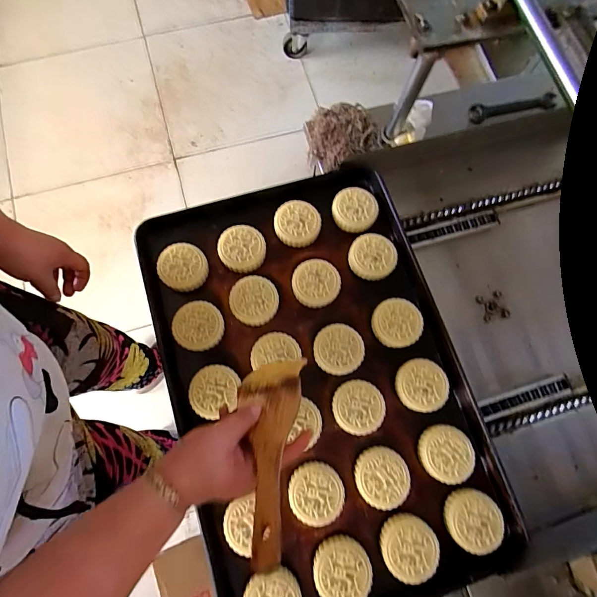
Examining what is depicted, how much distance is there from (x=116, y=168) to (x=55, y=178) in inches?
10.19

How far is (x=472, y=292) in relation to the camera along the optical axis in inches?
23.47

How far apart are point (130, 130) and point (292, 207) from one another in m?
1.144

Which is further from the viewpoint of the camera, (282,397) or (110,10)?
(110,10)

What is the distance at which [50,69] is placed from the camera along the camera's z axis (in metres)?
1.423

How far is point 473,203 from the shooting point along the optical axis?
612mm

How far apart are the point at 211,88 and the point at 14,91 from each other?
31.05 inches

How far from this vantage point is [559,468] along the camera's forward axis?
0.541 meters

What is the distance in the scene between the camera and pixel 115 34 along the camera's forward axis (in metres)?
1.489

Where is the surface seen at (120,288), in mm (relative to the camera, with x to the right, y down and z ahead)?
(-619, -35, 1243)

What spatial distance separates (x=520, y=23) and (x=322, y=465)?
62.2 cm

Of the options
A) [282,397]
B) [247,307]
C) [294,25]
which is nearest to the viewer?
[282,397]

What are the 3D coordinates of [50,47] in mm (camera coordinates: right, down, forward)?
(-1007, -1021, 1452)

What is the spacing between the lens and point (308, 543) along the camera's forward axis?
18.58 inches

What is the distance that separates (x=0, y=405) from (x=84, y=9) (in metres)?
1.965

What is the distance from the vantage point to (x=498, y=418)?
0.527 metres

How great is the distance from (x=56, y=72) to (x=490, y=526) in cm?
195.5

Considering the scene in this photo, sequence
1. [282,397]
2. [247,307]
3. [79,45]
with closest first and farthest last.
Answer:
1. [282,397]
2. [247,307]
3. [79,45]

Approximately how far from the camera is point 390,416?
50.5 centimetres

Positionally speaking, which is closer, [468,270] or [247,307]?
[247,307]

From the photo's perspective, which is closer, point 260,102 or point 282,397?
point 282,397

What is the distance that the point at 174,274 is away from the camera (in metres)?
0.519

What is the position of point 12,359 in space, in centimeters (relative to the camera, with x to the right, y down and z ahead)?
(-22.9, 4.9, 28.5)
